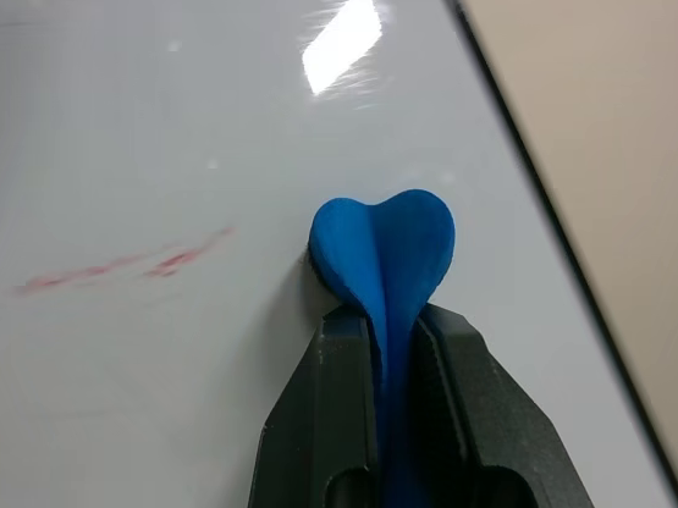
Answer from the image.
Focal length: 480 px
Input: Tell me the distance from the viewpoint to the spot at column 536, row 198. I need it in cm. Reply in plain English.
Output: Looks like 12.3 centimeters.
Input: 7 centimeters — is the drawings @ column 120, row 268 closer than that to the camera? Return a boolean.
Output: False
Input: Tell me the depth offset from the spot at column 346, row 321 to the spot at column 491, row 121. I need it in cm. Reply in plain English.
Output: The spot at column 491, row 121 is farther by 4.4 centimeters.
